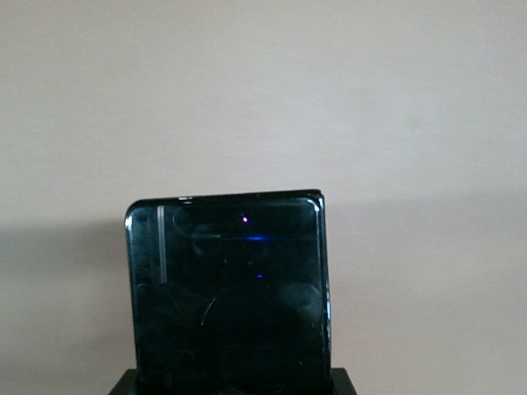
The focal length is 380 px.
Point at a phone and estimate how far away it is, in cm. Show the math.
Location: (229, 268)
Edge pixels: (135, 338), (329, 327)
Apparent size = √((329 - 135)² + (338 - 327)²) = 194 px
Real size ≈ 6.8 cm
Depth = focal length × real size / apparent size = 380 × 6.8 / 194 = 13.3 cm
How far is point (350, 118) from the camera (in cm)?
23.5
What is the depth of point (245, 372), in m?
0.13
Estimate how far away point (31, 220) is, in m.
0.22
